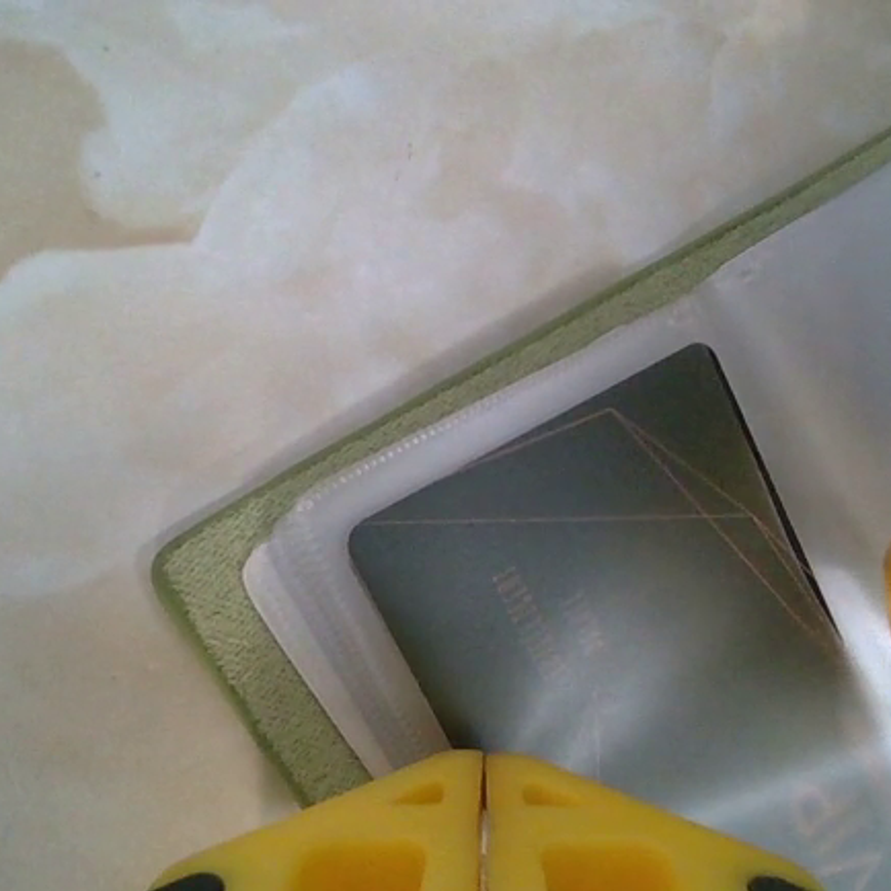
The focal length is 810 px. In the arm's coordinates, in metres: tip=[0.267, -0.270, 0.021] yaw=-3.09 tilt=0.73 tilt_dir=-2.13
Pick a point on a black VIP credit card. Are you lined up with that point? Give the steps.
Black VIP credit card: pixel (598, 600)
Where the gripper would land if lowered straight down: (454, 780)
Gap right in the picture ~ 0.017 m
Gap up in the picture ~ 0.022 m
Picture right, in the arm's axes = (cos(yaw), sin(yaw)) = (cos(-3.09), sin(-3.09)) = (-0.999, -0.052)
Picture up, in the arm's axes = (-sin(yaw), cos(yaw)) = (0.052, -0.999)
Move = gap right * picture right + gap up * picture up = 0.017 * (-0.999, -0.052) + 0.022 * (0.052, -0.999) = (-0.016, -0.023) m
Target = tip + move = (0.267, -0.270) + (-0.016, -0.023) = (0.251, -0.293) m
Distance to move = sqrt((-0.016)**2 + (-0.023)**2) = 0.028 m
Lined up (within 0.02 m)? 0.028 >= 0.02, so no
